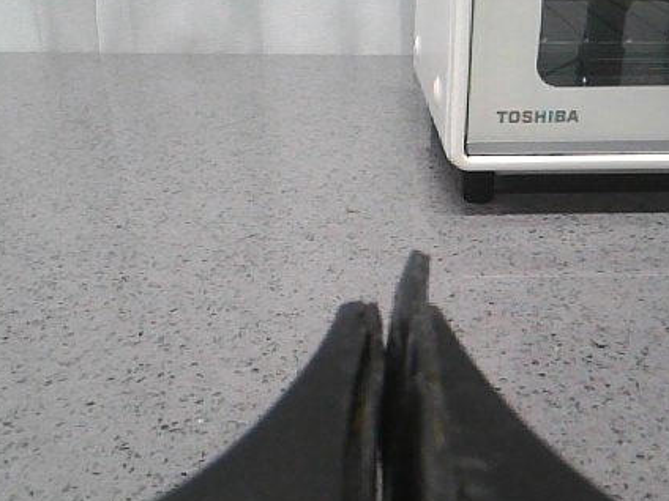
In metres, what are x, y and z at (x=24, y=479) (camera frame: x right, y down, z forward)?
(-0.089, 0.066, 0.241)

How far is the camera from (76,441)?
25.4 centimetres

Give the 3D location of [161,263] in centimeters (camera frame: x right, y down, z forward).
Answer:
(-7.8, 0.6, 36.1)

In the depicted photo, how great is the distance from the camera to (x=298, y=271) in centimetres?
34.9

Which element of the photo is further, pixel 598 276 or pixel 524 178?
pixel 524 178

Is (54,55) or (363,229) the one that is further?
(54,55)

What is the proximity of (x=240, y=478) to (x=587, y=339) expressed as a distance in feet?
0.801

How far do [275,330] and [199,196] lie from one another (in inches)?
5.92

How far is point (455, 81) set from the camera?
37.2 centimetres

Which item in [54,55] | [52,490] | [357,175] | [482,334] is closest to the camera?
[52,490]

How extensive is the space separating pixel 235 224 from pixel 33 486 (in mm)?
183

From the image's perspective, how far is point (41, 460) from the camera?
0.247m

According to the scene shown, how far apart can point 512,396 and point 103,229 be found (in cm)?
22.7

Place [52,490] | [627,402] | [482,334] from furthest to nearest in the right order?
[482,334] > [627,402] > [52,490]

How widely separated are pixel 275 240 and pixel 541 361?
0.495ft

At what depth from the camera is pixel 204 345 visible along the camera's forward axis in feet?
0.979

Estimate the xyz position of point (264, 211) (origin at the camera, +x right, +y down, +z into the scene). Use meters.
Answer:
(-0.037, -0.021, 0.412)

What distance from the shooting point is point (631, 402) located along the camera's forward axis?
258 mm

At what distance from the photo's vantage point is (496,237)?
376 millimetres

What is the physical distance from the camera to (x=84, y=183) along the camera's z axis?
1.494 ft

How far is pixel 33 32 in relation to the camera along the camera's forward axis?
771 mm

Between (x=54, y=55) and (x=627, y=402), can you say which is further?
(x=54, y=55)

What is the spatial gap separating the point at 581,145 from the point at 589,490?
0.336 metres
